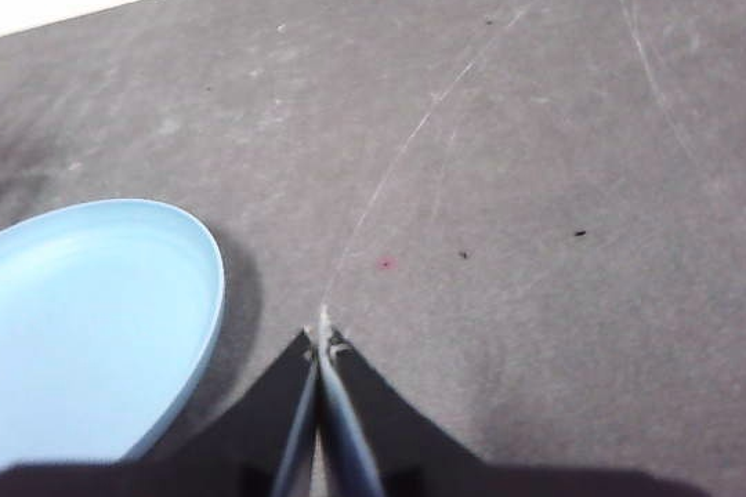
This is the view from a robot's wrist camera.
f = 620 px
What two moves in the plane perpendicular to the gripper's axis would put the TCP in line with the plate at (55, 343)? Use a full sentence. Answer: To line the gripper up with the plate at (55, 343) in its own frame, it should move 0.130m to the left and 0.094m down.
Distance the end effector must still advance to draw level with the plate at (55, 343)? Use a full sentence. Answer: The forward offset of the plate from the gripper's fingertips along the gripper's pointing direction is 0.151m.
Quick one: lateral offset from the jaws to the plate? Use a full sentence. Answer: I need to move sideways to line up with the plate, and the move is 0.130m to the left.
